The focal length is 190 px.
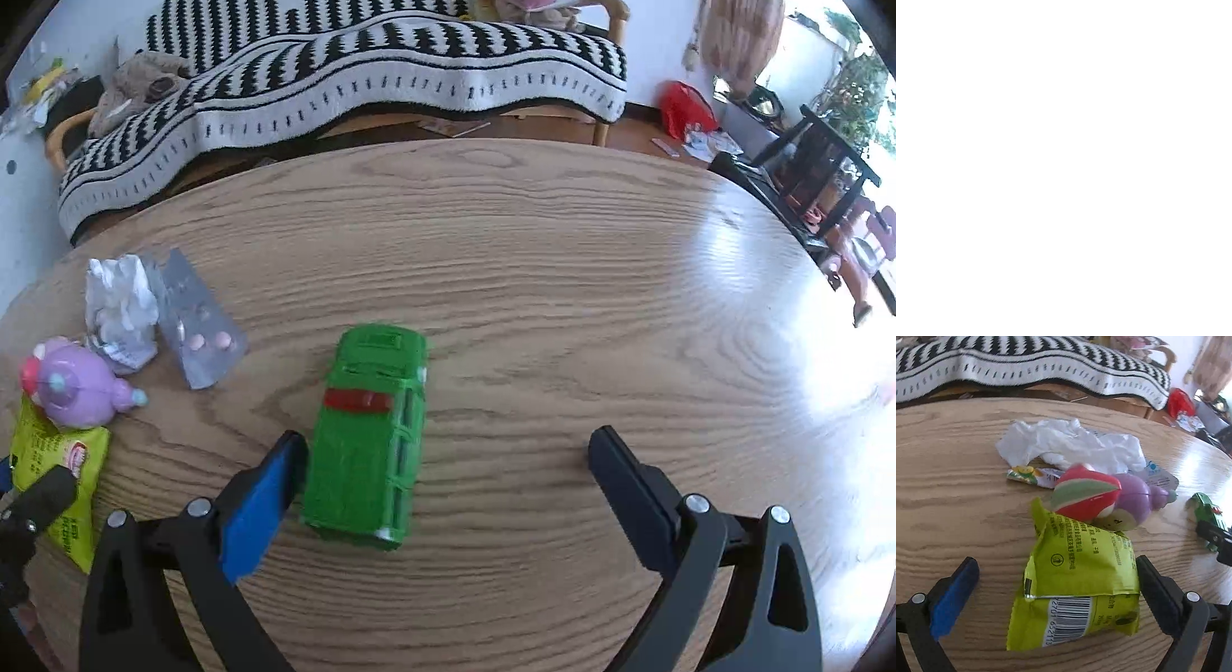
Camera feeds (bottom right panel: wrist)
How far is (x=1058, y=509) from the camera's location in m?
0.108

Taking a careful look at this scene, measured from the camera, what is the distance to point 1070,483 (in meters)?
0.108

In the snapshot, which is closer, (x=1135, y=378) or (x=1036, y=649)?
(x=1036, y=649)

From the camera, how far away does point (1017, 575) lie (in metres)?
0.119

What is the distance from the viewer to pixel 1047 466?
17.7 centimetres

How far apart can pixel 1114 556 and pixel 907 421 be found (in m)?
0.297

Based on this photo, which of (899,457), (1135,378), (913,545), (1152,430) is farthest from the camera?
(1135,378)

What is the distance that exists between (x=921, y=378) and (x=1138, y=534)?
0.814 metres

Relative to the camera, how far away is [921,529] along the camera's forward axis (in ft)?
0.380

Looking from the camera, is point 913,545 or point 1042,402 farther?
point 1042,402

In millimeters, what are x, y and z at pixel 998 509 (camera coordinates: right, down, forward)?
(-51, 5, 143)

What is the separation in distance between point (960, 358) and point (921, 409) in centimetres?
47.0

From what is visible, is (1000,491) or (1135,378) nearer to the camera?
(1000,491)

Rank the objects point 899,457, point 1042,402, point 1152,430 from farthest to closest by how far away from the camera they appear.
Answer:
1. point 1152,430
2. point 1042,402
3. point 899,457

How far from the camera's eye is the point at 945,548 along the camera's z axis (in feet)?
0.376

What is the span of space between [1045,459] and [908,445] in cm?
16.5

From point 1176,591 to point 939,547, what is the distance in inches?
5.89

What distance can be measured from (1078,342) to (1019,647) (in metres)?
0.966

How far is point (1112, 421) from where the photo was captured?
0.887ft

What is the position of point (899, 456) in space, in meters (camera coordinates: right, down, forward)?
(-0.181, -0.053, 0.147)

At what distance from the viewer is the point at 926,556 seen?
107 millimetres

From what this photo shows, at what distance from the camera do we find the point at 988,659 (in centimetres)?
8.1

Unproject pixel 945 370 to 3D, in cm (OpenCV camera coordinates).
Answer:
(-42.1, -48.9, 46.2)
